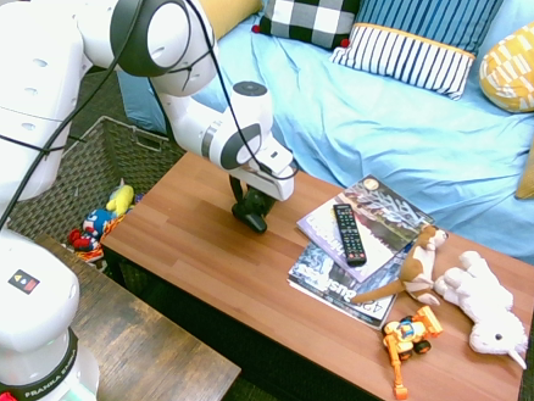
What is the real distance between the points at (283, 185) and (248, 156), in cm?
14.2
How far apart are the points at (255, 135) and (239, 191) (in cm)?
29.2
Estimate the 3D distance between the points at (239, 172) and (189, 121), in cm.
22.4
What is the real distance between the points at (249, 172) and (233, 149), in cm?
19.8
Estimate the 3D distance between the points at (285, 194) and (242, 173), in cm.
11.7
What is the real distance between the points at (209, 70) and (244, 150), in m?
0.232
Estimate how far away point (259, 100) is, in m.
0.943
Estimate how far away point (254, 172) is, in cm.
109.4
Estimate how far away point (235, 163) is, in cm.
93.5
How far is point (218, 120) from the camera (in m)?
0.941
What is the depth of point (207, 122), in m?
0.941
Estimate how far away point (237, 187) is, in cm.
118.5
